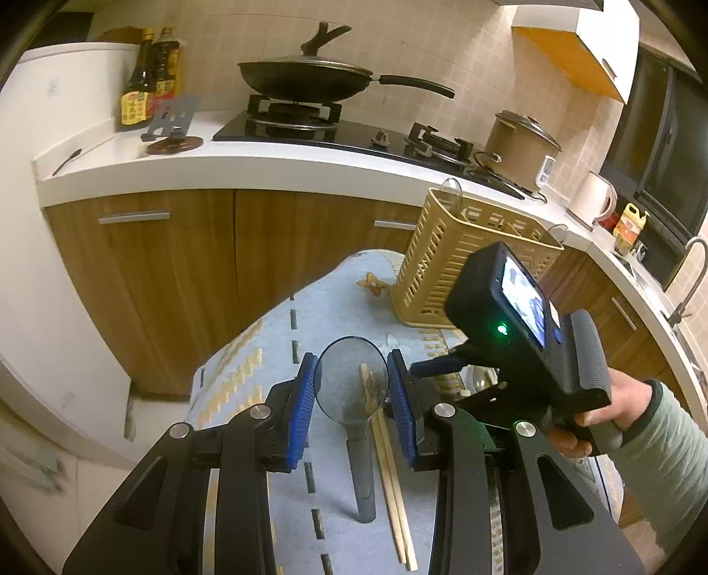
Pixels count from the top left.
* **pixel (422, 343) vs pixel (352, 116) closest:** pixel (422, 343)
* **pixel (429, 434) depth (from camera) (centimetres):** 7
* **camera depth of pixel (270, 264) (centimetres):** 47
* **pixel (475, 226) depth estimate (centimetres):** 22
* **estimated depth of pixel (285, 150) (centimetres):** 36
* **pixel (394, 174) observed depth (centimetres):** 38
